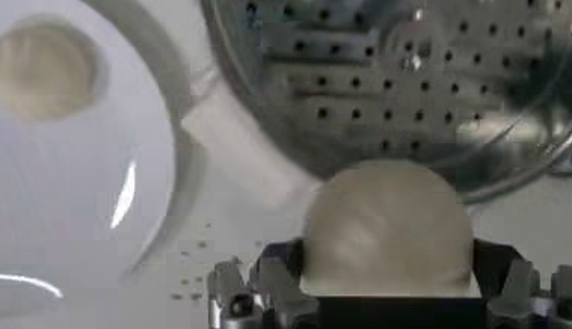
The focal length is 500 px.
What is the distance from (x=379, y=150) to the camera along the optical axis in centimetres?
36.1

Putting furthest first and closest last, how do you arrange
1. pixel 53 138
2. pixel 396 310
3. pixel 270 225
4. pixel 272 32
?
pixel 270 225 → pixel 53 138 → pixel 272 32 → pixel 396 310

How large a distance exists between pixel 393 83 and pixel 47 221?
1.182 feet

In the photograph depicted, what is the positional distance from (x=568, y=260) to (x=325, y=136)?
428 millimetres

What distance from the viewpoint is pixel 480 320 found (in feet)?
0.491

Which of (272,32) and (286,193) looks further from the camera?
(286,193)

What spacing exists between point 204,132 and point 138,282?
0.175m

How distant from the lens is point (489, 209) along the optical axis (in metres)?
0.556

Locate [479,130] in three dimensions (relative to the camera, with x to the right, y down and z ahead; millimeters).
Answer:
(145, -25, 354)

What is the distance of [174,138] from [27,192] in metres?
0.140

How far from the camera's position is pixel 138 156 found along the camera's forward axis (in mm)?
489

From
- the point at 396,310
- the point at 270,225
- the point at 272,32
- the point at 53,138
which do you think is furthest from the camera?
the point at 270,225

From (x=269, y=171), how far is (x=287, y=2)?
0.221 metres

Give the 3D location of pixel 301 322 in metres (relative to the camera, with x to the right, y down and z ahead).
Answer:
(0.005, 0.047, 0.151)

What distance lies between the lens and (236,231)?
53.4 cm

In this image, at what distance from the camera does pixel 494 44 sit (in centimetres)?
34.3

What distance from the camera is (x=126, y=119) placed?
1.564 ft

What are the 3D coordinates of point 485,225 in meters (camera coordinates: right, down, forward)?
(0.236, 0.073, 0.562)

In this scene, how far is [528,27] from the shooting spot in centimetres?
34.1

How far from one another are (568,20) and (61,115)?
44.0 centimetres

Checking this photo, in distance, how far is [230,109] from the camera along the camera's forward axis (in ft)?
1.619

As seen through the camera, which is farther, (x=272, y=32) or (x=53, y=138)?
(x=53, y=138)
